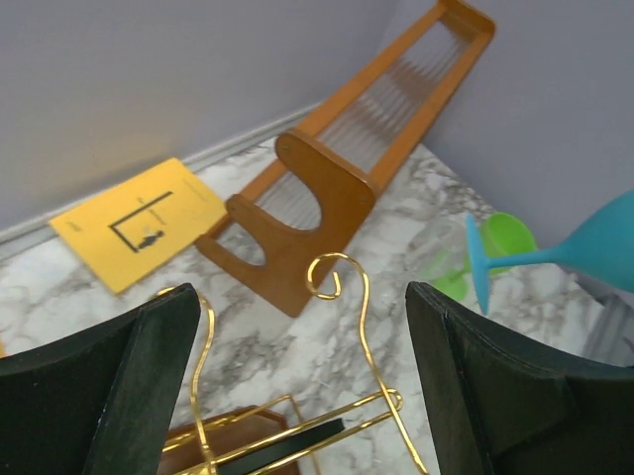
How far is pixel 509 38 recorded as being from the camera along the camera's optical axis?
723 millimetres

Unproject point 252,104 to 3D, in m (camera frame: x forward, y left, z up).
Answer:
(0.719, 0.127, 0.257)

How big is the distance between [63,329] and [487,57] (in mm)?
858

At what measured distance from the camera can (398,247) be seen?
72.0 cm

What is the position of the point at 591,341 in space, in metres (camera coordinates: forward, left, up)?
(0.741, -0.523, -0.191)

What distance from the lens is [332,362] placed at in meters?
0.566

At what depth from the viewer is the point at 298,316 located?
588 mm

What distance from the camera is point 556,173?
2.582ft

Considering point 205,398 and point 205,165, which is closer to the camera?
point 205,398

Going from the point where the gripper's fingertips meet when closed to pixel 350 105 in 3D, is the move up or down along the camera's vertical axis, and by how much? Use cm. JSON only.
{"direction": "up", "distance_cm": 17.3}

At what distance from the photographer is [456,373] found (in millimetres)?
97

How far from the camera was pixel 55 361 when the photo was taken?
0.243 feet

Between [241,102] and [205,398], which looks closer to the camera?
[205,398]

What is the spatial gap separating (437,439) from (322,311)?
19.45 inches

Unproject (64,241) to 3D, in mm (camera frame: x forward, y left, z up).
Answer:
(539, 359, 1)

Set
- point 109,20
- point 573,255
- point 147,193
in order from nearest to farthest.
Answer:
point 573,255 → point 109,20 → point 147,193

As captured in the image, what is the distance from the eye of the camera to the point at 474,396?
0.086 metres

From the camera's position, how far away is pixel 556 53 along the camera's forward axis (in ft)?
2.257

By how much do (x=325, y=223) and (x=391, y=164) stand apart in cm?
8.8

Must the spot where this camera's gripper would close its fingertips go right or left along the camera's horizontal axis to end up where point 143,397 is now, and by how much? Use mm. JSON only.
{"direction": "left", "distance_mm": 39}

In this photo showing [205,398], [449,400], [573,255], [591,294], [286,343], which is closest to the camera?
[449,400]

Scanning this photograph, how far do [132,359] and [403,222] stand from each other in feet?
2.289

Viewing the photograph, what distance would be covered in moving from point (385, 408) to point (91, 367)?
1.769ft

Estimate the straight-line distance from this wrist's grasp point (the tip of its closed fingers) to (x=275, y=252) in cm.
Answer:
33.7

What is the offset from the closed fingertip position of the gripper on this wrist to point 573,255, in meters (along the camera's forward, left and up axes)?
(0.102, -0.172, 0.010)

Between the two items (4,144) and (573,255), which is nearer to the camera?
(573,255)

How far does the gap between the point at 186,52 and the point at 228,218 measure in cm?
24.3
